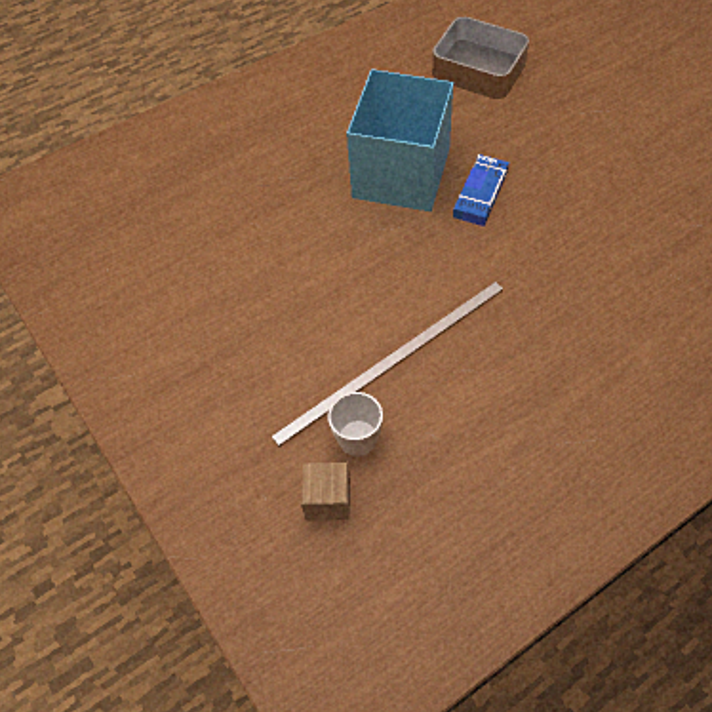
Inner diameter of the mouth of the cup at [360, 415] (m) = 0.046 m
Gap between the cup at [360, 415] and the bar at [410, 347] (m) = 0.022 m
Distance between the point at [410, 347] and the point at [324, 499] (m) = 0.202 m
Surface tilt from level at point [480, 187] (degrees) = 0°
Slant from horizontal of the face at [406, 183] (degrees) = 90°
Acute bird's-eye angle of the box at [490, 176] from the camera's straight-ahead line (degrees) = 27°
